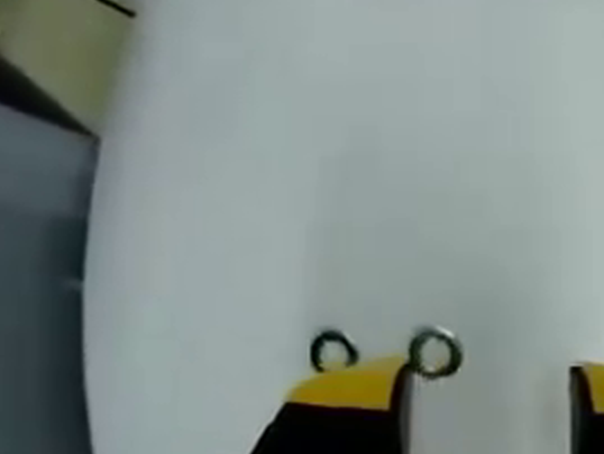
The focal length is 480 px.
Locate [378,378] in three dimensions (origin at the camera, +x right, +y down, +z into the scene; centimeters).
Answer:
(1.5, 3.3, 9.9)

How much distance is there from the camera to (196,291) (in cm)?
19.7

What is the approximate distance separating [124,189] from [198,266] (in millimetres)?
59

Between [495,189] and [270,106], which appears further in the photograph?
[270,106]

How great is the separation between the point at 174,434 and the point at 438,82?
186mm

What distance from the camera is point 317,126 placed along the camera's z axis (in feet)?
0.626

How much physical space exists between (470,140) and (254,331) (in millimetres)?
111

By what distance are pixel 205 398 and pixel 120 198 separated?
99 mm

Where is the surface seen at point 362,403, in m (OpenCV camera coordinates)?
(0.010, 0.035, 0.089)

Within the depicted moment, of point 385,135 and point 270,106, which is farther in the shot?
point 270,106

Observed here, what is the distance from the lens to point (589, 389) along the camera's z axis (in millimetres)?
81

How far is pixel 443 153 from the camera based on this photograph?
0.170 metres

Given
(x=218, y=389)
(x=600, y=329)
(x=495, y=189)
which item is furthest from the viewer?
(x=218, y=389)

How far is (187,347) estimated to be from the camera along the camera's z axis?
19.4cm

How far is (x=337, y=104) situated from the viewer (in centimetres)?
19.0

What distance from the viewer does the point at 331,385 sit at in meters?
0.097

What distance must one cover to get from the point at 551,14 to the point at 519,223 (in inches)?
3.64

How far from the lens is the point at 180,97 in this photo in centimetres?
22.0

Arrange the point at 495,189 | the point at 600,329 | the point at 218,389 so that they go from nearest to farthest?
the point at 600,329 → the point at 495,189 → the point at 218,389

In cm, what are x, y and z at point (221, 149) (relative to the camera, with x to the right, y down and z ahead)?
(-3.6, -3.2, 20.5)

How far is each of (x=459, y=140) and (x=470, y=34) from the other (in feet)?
0.157

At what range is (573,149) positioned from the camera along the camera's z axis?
153 millimetres

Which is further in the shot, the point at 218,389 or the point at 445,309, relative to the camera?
the point at 218,389
